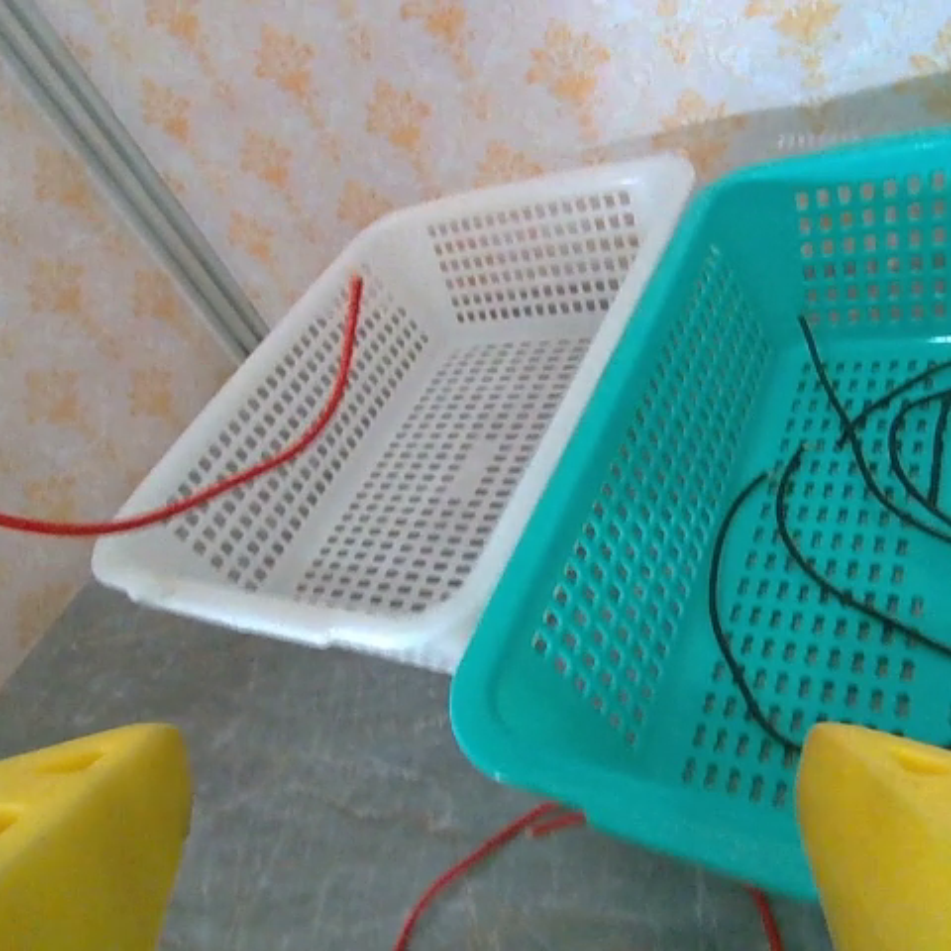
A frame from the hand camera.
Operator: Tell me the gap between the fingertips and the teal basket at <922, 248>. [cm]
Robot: 39.9
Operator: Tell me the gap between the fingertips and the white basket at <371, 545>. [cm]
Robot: 39.7
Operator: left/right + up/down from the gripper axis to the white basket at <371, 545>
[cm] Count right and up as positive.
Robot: [-7.5, -18.2]
